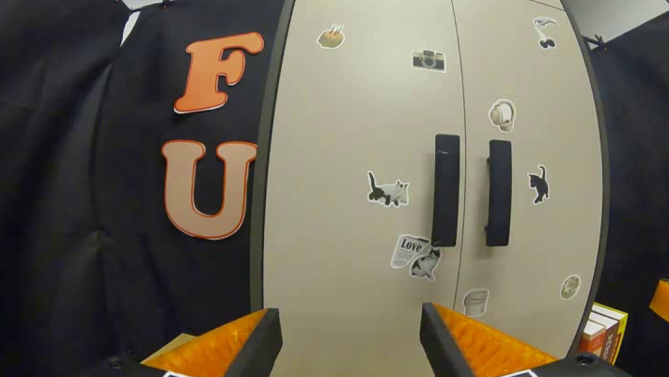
Say whether the surface at column 183, row 372 is located less than 0.04 metres from the camera that shot this. True or false?
Answer: false
How much distance lies between the surface at column 373, row 69 and the surface at column 147, row 369, point to point?
Answer: 0.410 metres
What's the distance from my viewpoint to the surface at column 373, row 69?
Answer: 0.371 metres
Is the distance from the camera to the surface at column 147, row 369 smaller than the distance from the camera to the surface at column 203, row 140? True or false?
Answer: true
Does the surface at column 369, row 105 lie beyond 0.26 metres of the camera? True or false?
Answer: true
What's the spatial distance between the surface at column 203, row 140 and the surface at column 369, row 105?
Answer: 0.671 metres
Is distance camera to the surface at column 567, row 56 smaller than 0.14 metres? True or false?
Answer: false
Depth estimate for the surface at column 491, row 9, please.
Answer: 0.356 metres
